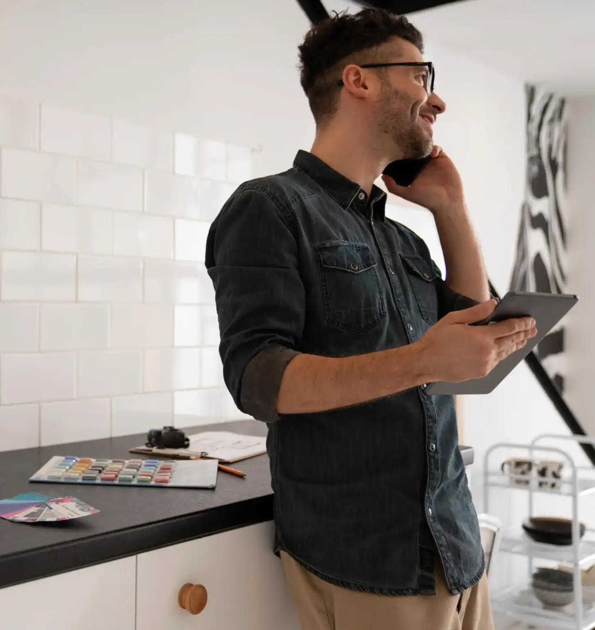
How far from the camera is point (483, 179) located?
10.6 ft

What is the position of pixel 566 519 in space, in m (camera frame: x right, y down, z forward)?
(1.04, 0.79, 2.87)

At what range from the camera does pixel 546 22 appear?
2.86m

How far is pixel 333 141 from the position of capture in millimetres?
1200

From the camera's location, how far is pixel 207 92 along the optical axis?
2.03 m

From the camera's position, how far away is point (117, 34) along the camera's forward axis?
1.82 m

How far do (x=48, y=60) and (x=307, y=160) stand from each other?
83cm

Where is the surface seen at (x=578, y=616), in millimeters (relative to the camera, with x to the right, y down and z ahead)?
(944, 1011, 2480)

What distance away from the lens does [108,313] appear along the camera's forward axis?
1.77 metres

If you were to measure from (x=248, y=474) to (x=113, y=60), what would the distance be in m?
1.09

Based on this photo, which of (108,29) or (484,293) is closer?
(484,293)

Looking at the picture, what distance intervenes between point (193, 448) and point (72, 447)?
298 millimetres

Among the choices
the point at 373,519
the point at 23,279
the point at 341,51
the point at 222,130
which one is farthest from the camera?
the point at 222,130

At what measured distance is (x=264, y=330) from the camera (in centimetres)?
96

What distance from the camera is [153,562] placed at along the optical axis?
101 centimetres

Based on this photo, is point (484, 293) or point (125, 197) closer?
point (484, 293)

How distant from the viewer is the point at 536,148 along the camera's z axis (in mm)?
3707

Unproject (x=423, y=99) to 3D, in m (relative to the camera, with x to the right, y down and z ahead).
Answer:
(0.20, -0.35, 1.20)

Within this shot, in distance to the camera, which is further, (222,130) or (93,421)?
(222,130)

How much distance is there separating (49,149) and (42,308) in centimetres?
36

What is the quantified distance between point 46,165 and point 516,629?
8.31 feet

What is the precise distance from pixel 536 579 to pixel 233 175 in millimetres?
1869

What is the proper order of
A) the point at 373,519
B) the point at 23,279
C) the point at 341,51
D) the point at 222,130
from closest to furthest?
the point at 373,519, the point at 341,51, the point at 23,279, the point at 222,130
